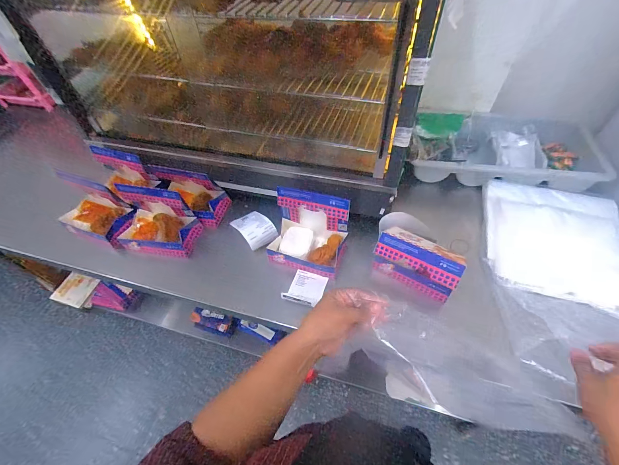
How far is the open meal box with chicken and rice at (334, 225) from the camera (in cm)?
70.5
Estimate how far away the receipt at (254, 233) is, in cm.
78.5
